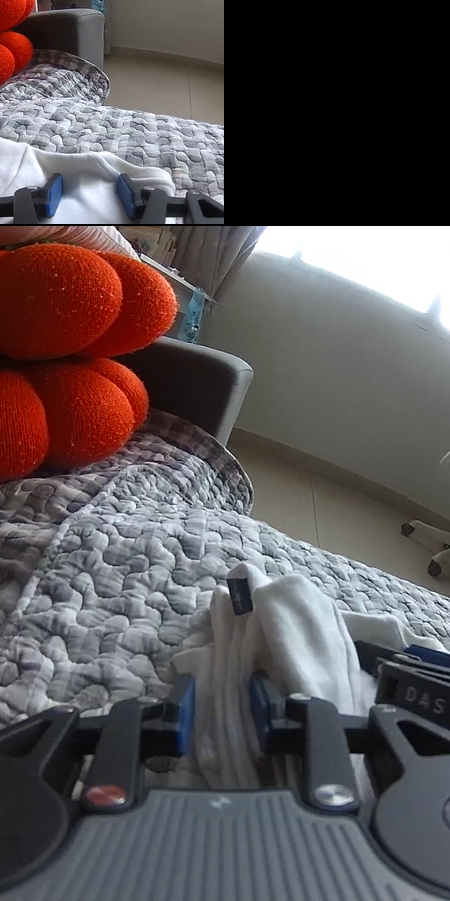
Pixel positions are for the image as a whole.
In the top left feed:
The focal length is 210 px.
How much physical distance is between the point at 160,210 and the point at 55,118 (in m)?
0.207

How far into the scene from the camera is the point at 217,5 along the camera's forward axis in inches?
60.70

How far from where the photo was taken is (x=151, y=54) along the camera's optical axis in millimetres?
1956

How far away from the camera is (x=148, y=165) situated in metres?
0.197

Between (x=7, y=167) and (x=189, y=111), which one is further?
(x=189, y=111)

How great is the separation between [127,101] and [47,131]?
102.9cm

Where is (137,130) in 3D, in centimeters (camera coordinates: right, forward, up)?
(3.1, 25.5, -2.2)

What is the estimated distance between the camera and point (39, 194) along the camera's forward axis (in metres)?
0.089

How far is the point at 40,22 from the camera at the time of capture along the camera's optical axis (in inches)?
19.52

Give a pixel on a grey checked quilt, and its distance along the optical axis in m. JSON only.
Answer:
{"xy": [170, 140], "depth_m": 0.235}

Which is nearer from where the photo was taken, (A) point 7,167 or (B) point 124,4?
(A) point 7,167

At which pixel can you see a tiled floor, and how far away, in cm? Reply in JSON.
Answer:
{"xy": [184, 82], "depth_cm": 152.9}

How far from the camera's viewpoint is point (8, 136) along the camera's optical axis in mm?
214

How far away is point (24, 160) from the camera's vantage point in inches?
4.99

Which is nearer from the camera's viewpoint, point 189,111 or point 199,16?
point 189,111

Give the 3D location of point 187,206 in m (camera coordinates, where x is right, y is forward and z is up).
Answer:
(0.033, 0.075, -0.038)

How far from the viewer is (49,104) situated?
0.284 m

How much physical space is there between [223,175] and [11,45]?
456mm

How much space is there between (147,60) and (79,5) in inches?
32.27
